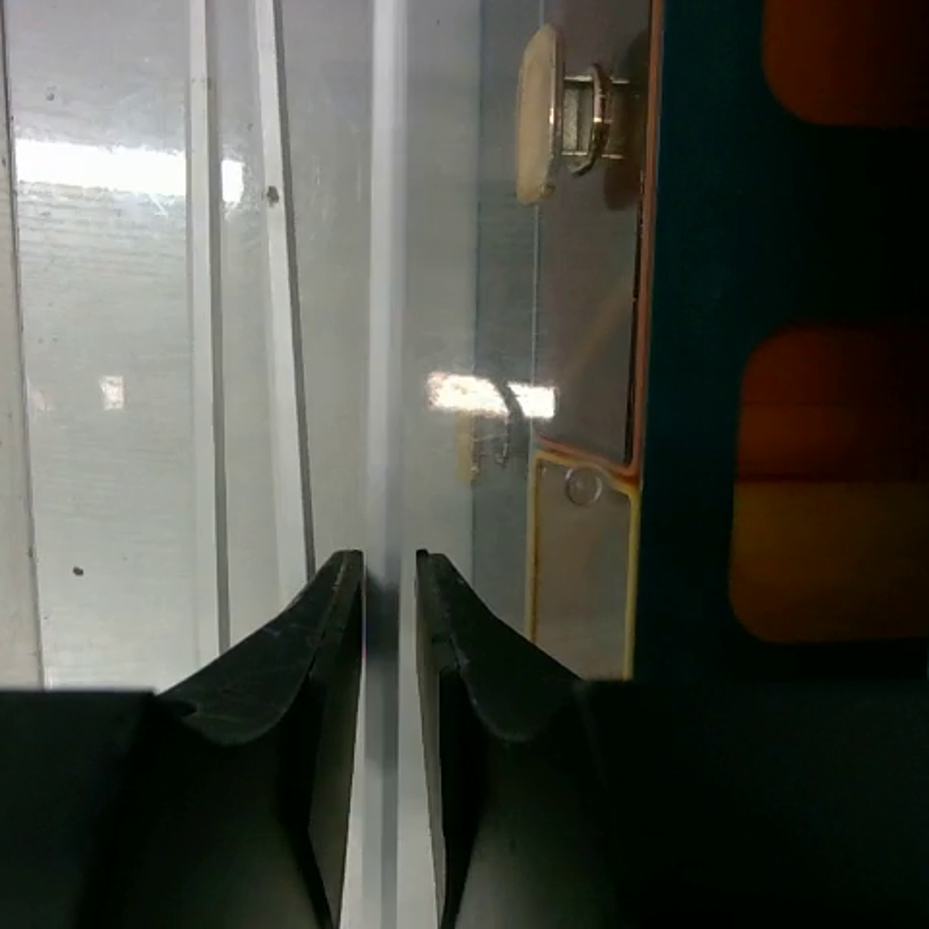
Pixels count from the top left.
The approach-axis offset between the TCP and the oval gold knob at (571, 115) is 9.4 centimetres.
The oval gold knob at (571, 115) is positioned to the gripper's right.
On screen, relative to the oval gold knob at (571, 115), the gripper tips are lower.
